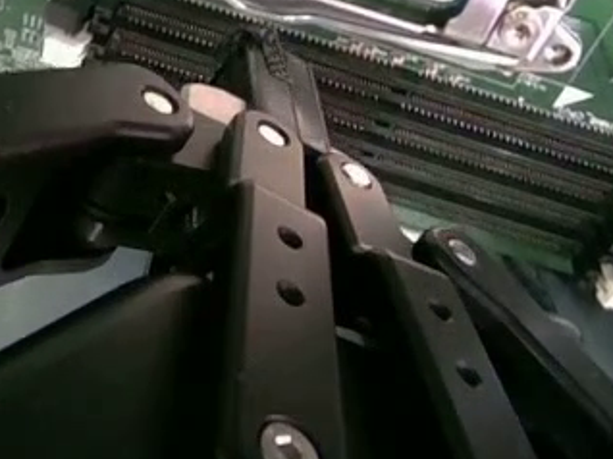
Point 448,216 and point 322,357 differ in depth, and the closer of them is point 322,357.
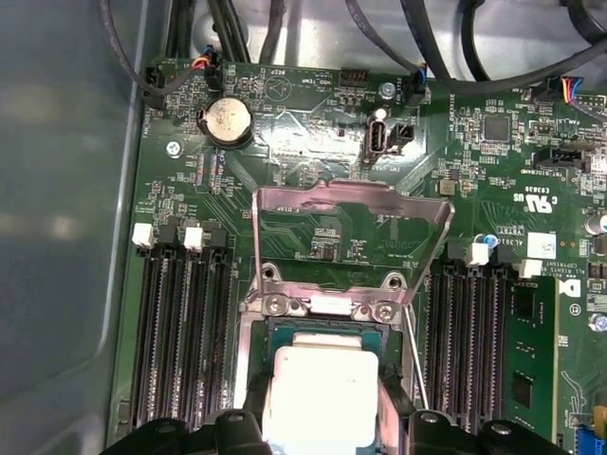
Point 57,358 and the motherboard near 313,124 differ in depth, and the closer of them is point 57,358.
